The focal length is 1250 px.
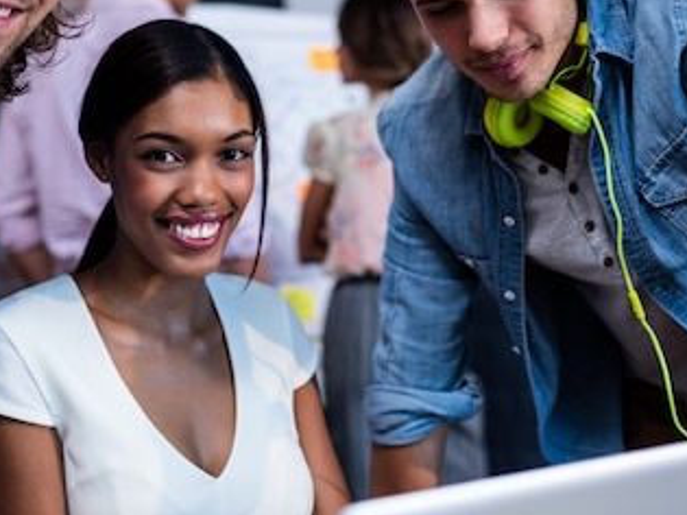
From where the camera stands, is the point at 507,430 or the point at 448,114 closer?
the point at 448,114

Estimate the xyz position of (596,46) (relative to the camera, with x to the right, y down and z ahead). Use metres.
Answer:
(0.28, -0.23, 1.39)

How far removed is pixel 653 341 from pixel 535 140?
28 cm

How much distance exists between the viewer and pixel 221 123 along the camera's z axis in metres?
1.61

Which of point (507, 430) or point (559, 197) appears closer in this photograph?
point (559, 197)

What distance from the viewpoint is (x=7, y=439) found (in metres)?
1.39

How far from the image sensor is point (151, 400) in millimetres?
1513

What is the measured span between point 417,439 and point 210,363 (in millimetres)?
296

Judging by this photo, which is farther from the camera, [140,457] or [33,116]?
[33,116]

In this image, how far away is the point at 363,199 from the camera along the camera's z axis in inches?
128

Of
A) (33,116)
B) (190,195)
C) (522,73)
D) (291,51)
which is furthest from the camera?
(291,51)

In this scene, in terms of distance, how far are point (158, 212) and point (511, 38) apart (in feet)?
1.73

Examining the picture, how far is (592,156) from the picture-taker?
141 cm

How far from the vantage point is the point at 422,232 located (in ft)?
5.20

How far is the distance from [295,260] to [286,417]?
208 cm

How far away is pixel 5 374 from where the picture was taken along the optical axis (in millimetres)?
1409

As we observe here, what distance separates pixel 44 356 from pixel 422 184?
0.50 metres

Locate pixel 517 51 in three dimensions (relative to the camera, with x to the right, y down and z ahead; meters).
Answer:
(0.18, -0.22, 1.32)

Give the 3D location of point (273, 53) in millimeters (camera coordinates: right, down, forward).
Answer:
(-209, -610, 3721)

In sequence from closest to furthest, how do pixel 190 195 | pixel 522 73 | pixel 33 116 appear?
pixel 522 73, pixel 190 195, pixel 33 116

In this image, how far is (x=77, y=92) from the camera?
280 cm

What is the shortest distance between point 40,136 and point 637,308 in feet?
5.91

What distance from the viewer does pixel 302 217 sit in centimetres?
345
